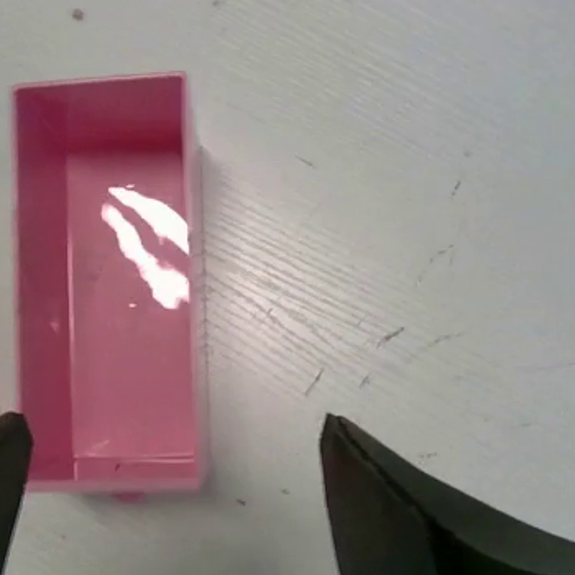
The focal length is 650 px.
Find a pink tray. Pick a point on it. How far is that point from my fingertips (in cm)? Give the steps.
Where the fingertips would meet: at (173, 431), depth ~ 14.9 cm
Pink tray: at (110, 316), depth ~ 32.5 cm
Forward = object depth - fingertip depth = 32.5 - 14.9 = 17.6 cm
Right of the fingertips ~ -3.9 cm
Down from the fingertips ~ -3.8 cm
Total distance = sqrt(forward**2 + right**2 + down**2) = sqrt(17.6**2 + (-3.9)**2 + (-3.8)**2) = 18.4 cm
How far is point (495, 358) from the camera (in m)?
0.311
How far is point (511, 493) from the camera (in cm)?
30.8
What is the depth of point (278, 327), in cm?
32.1
